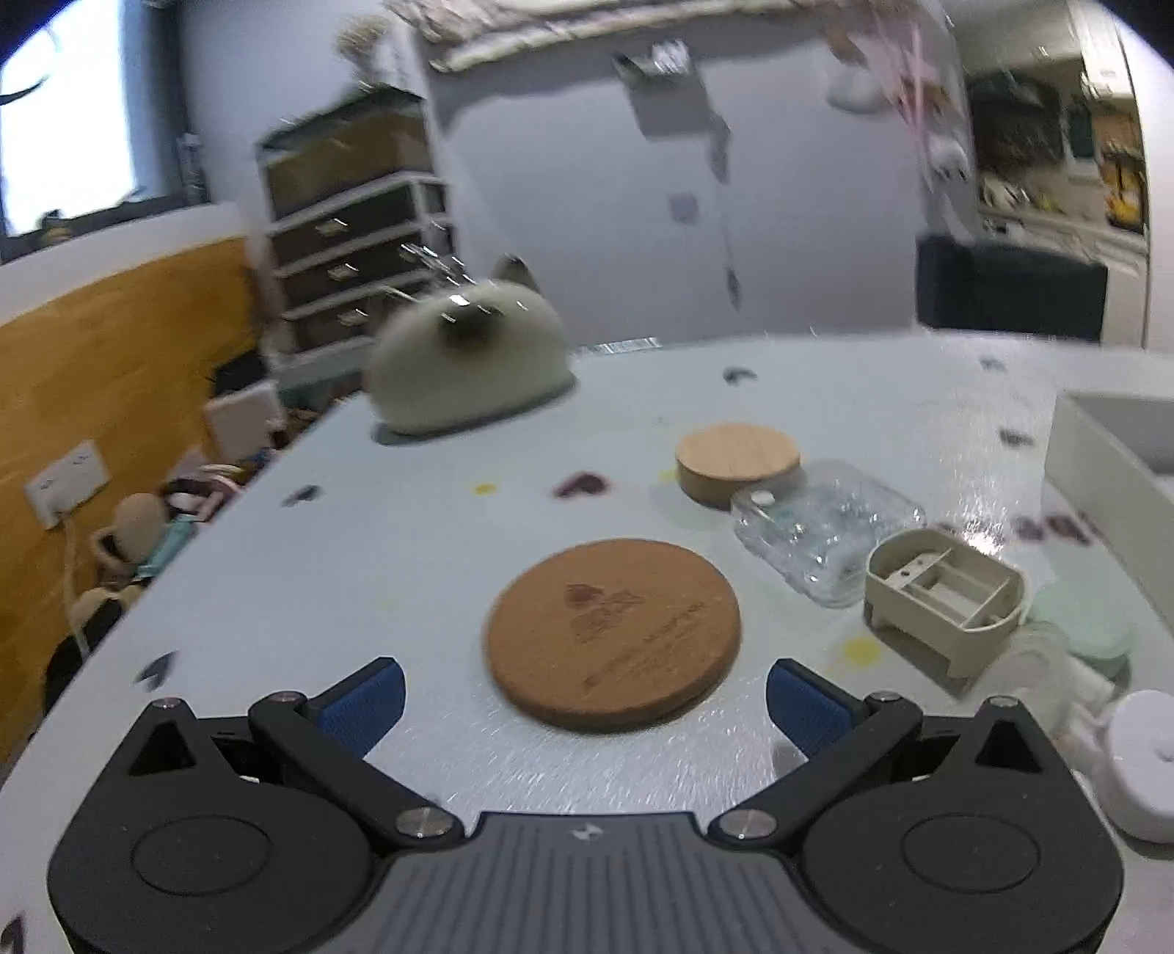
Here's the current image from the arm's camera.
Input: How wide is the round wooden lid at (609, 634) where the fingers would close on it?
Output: Something like 9.5 centimetres.
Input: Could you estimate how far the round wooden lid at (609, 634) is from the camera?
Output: Maybe 19.7 centimetres.
